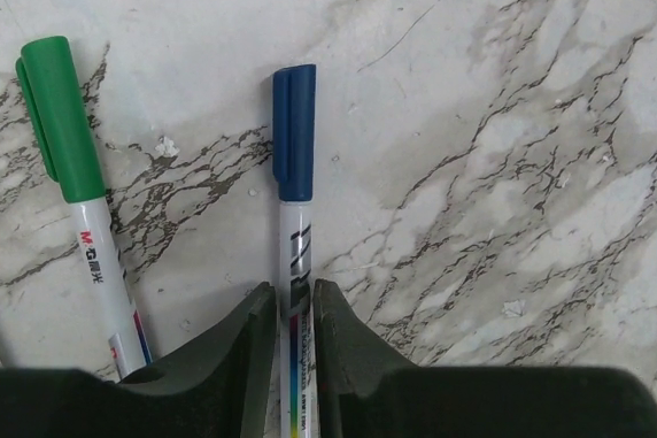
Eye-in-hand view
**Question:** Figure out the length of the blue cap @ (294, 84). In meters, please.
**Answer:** 0.039 m.

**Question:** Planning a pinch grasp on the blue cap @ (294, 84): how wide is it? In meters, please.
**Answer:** 0.012 m.

